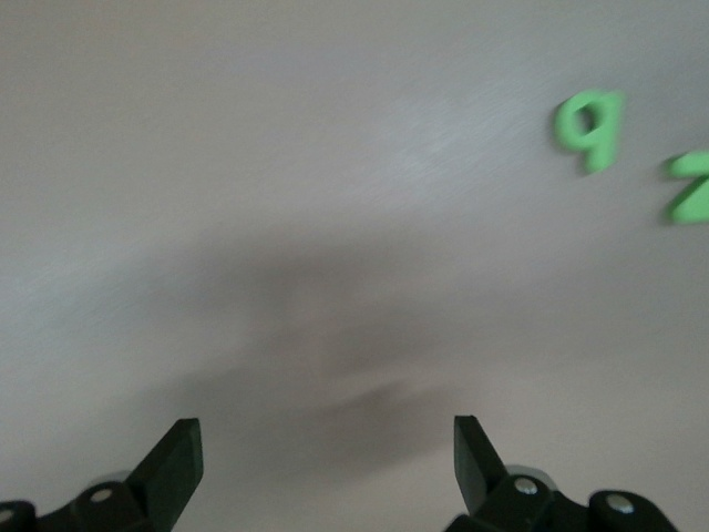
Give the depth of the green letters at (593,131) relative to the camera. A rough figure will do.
7 in
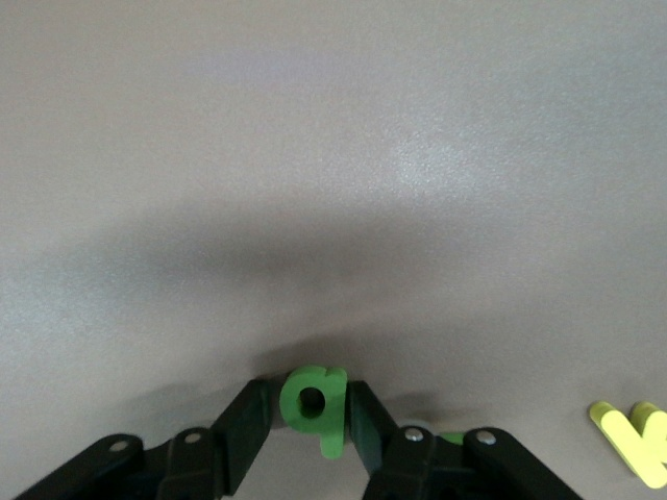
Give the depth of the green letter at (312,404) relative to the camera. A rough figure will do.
6 in
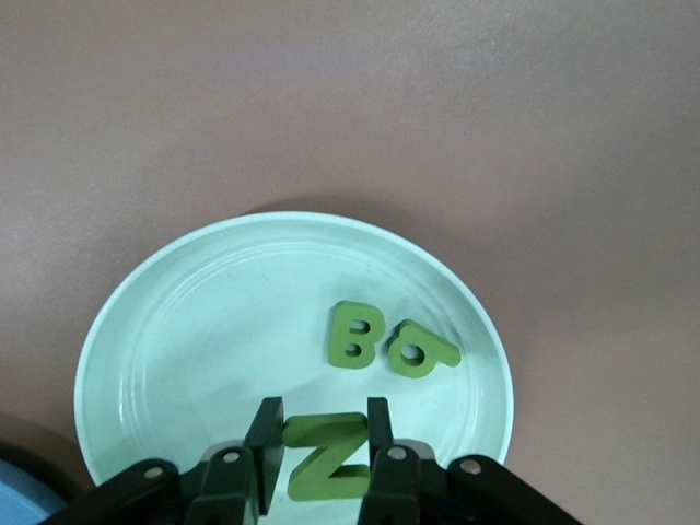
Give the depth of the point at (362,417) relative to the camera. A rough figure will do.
6 in
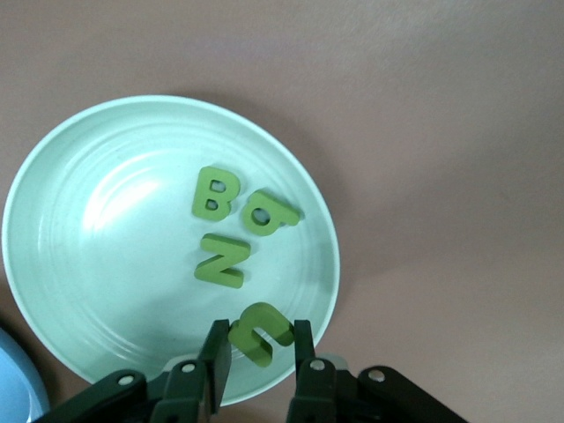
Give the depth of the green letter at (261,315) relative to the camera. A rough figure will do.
6 in
